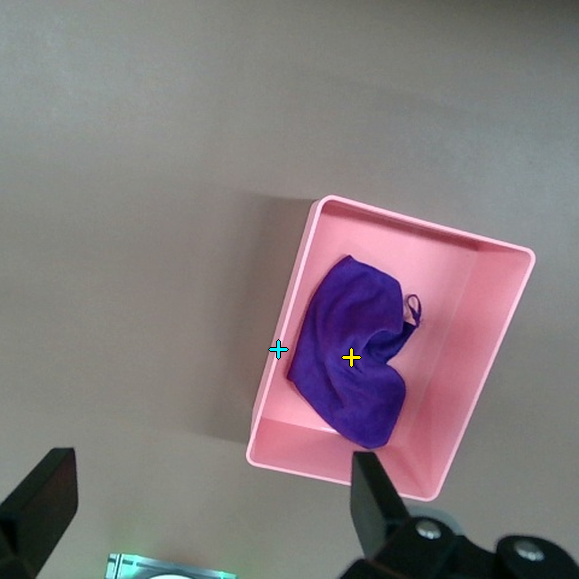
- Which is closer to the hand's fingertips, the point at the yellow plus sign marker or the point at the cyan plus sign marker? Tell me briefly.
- Nearer: the point at the cyan plus sign marker
